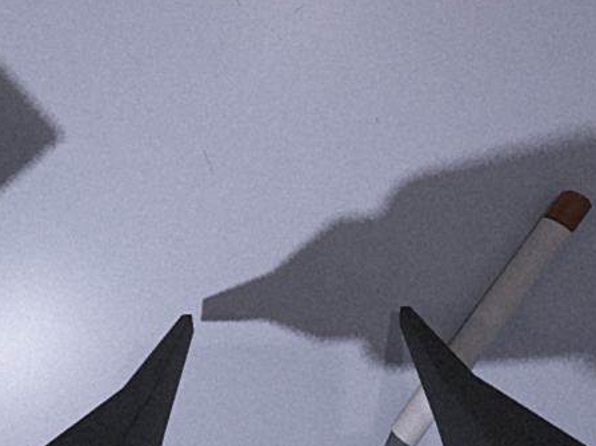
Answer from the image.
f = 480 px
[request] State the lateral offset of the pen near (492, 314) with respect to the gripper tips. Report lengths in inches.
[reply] For the pen near (492, 314): 2 in right.
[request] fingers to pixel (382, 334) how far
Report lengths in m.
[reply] approx 0.03 m
